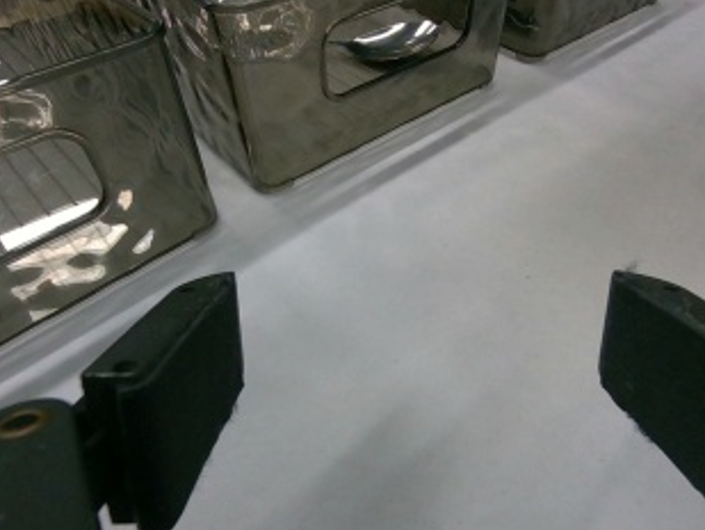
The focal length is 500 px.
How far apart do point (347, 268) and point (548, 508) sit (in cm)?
10.0

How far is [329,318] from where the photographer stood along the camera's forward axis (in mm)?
168

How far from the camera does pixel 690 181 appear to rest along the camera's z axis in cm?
20.7

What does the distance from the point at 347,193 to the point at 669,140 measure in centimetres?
15.8

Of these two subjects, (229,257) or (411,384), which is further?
(229,257)

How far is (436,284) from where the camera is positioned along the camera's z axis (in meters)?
0.176

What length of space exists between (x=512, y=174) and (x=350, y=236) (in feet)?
0.263

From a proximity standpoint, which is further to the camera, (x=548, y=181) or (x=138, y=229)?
(x=548, y=181)

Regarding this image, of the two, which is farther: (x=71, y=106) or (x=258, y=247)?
(x=258, y=247)

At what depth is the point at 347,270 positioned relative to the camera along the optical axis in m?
0.183

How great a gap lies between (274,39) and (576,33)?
0.213m

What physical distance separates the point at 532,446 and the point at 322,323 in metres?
0.075

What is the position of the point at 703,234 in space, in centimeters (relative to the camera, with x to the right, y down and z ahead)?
(13.9, -1.2, 18.6)

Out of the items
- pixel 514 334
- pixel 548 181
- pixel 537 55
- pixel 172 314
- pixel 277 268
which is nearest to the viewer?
pixel 172 314

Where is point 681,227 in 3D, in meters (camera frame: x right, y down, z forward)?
(0.131, -0.015, 0.189)

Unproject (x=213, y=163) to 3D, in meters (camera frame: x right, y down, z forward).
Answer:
(-0.062, -0.046, 0.227)

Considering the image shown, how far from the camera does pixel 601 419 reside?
0.139m

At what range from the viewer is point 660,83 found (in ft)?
0.866

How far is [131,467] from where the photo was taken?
0.067m

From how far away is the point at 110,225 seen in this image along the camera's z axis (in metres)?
0.166

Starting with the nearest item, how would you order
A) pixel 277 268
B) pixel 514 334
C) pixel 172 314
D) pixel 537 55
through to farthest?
pixel 172 314 < pixel 514 334 < pixel 277 268 < pixel 537 55

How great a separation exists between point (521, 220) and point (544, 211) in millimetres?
12

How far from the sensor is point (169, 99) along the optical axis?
0.512ft
